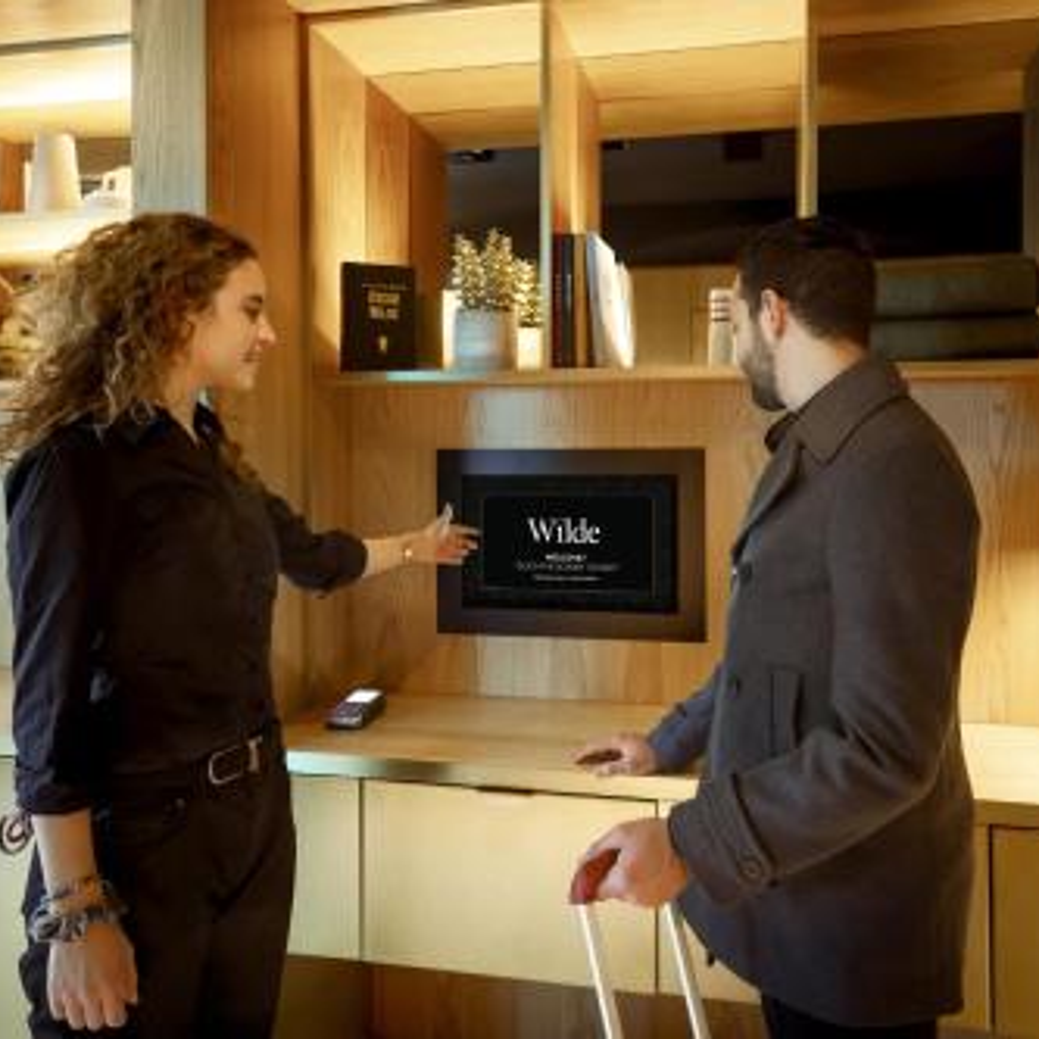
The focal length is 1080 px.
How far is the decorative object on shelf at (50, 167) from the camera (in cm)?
218.4
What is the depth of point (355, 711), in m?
2.059
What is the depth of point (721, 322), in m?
2.018
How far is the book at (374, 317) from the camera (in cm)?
217.8
